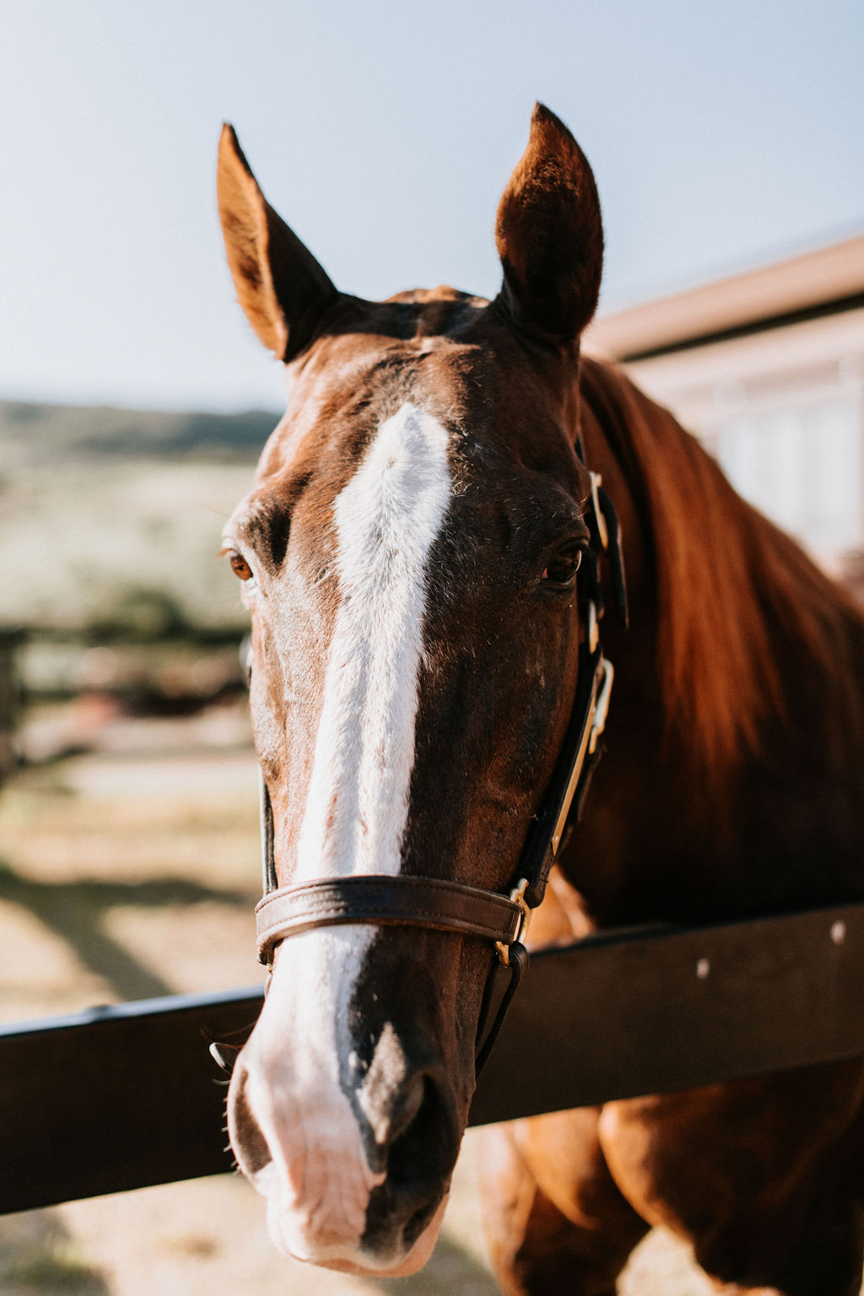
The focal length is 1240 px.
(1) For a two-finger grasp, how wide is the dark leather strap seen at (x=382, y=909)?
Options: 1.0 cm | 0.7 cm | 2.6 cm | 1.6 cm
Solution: 2.6 cm
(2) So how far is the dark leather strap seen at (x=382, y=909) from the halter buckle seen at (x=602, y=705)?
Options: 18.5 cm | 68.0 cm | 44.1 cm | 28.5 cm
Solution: 28.5 cm
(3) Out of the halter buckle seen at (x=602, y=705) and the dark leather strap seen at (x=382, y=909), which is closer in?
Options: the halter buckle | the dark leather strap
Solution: the dark leather strap
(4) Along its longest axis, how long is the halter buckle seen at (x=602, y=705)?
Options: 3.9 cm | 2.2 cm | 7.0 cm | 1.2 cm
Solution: 7.0 cm
